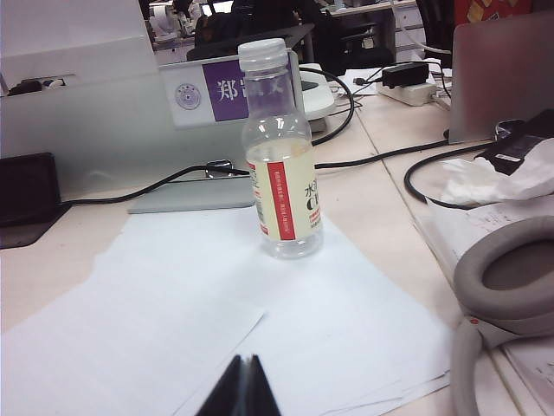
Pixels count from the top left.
Tool tip moves 160 mm along its heading. Still short of the bottle afterwards?
A: No B: Yes
B
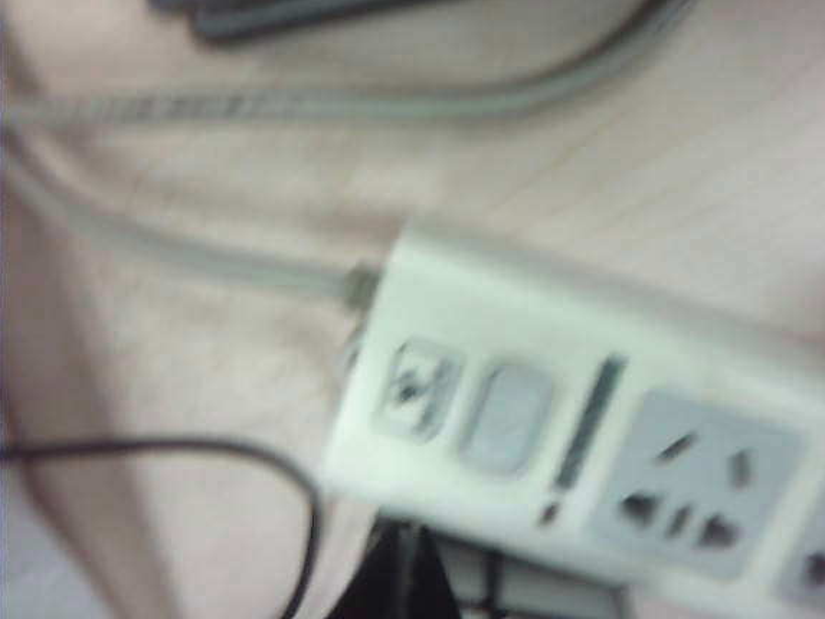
Tool tip moves 14 mm along its heading. Still short of the power strip afterwards?
A: Yes B: No
A
